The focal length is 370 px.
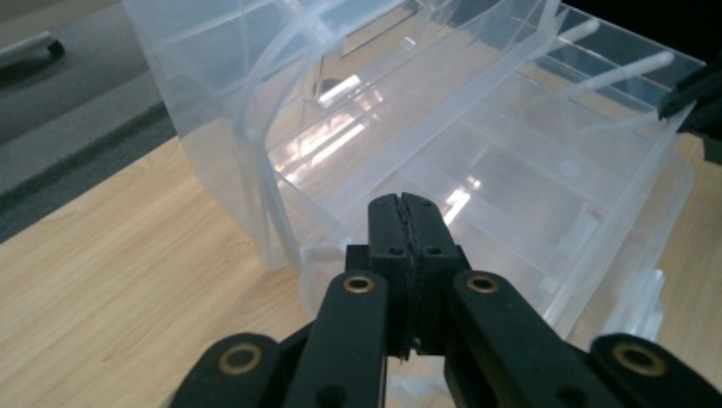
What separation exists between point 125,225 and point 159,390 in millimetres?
176

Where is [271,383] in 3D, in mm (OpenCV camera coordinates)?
(-13, 26, 54)

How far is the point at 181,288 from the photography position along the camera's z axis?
0.35m

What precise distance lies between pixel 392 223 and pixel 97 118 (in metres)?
1.50

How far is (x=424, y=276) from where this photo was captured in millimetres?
81

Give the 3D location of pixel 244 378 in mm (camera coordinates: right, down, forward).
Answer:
(-17, 25, 53)

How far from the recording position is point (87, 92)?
1.32 m

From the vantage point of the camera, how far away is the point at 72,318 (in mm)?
330

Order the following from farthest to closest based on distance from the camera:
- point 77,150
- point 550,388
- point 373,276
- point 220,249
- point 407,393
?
point 77,150, point 220,249, point 407,393, point 373,276, point 550,388

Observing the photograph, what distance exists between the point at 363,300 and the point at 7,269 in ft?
1.48

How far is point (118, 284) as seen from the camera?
34.9 centimetres

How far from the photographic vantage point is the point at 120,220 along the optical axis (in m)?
0.39

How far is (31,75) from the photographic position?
1.37 meters

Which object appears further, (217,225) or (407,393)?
(217,225)

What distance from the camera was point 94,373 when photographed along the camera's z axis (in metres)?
0.31

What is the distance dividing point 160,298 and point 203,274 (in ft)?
0.14

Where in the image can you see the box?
(475, 153)

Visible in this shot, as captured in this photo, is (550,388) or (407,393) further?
(407,393)
